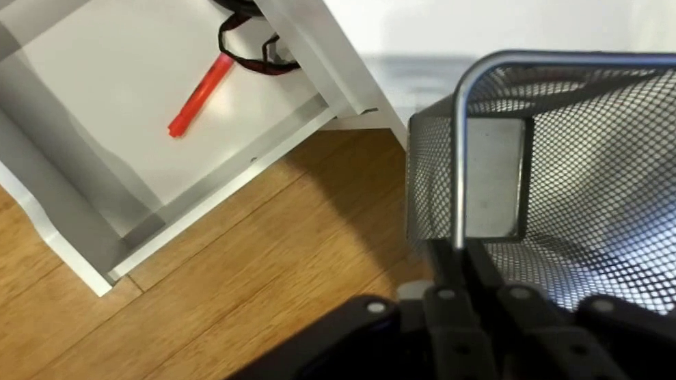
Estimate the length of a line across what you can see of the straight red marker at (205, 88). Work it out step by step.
True size ≈ 12.2 cm
Edges: (172, 136), (228, 56)
Size in the image = √((228 - 172)² + (136 - 56)²) = 98 px
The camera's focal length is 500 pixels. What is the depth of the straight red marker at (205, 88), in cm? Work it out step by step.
Distance from the camera = focal length × true size / size in the image = 500 × 12.2 / 98 = 62.2 cm
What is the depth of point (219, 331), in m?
1.042
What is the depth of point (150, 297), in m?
0.995
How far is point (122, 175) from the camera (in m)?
0.627
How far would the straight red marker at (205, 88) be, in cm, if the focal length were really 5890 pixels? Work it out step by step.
Distance from the camera = focal length × true size / size in the image = 5890 × 12.2 / 98 = 733.2 cm
